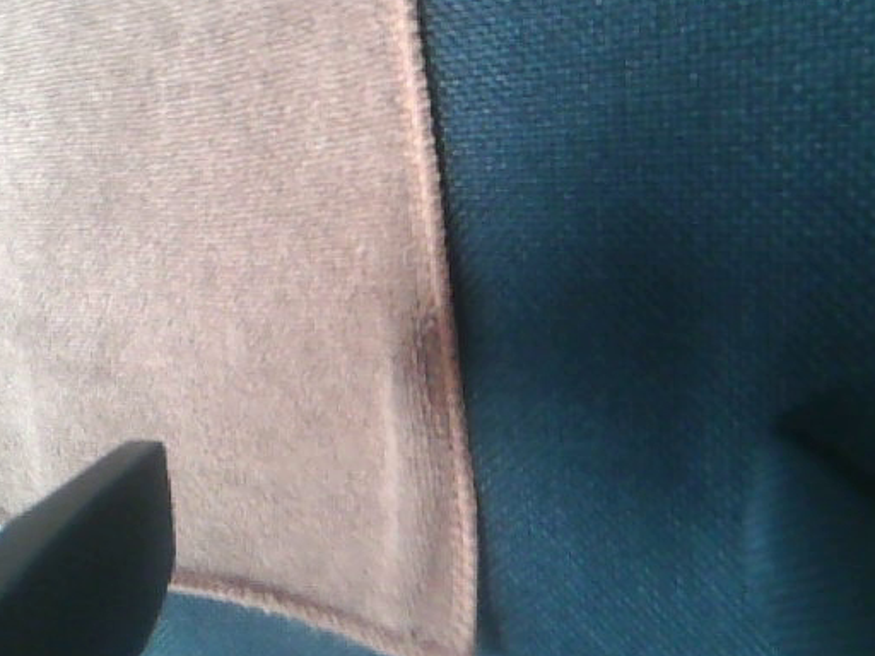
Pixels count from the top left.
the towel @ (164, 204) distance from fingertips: 9.2 centimeters
